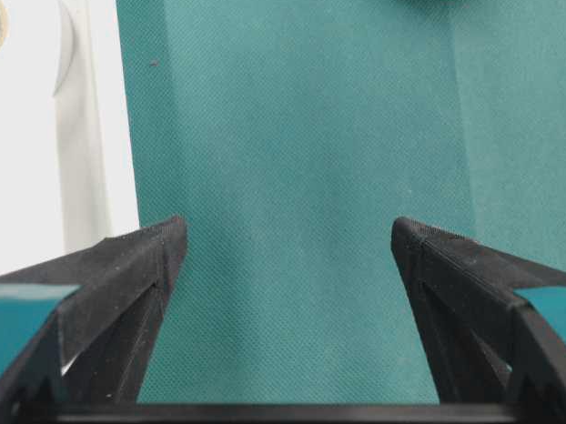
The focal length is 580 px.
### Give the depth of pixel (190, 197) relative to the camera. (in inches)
9.3 in

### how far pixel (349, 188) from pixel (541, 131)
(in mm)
82 mm

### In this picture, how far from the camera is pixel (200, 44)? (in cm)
24.6 cm

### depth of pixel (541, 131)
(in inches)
9.3 in

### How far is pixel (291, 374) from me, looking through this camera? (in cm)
22.5 cm

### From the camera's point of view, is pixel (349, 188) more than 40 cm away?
No

